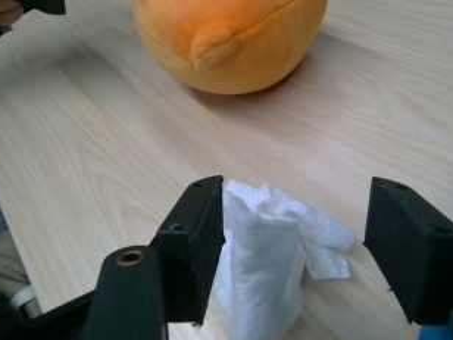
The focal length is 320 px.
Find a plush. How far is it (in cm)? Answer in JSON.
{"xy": [231, 44], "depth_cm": 18.8}
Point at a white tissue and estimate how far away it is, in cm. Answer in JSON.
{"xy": [283, 237], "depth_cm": 12.8}
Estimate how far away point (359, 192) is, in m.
0.184
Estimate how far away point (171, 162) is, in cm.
22.8
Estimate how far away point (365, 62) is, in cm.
24.9
